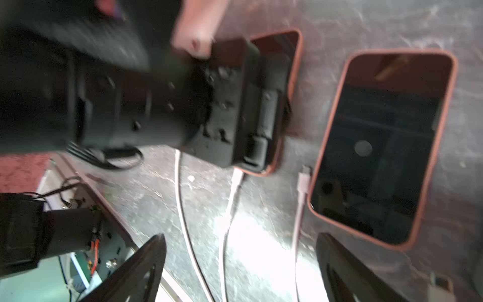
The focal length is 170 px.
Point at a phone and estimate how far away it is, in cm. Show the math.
Pixel: (371, 178)
Edge pixels: (357, 234), (404, 49)
Apparent size = sqrt((404 - 357)**2 + (234 - 49)**2) = 191 px
True size ~ 15.1 cm
Depth = focal length * true size / apparent size = 170 * 15.1 / 191 = 13.4 cm
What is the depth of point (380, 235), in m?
0.129
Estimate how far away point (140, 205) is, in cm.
26.5
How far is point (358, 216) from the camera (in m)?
0.138
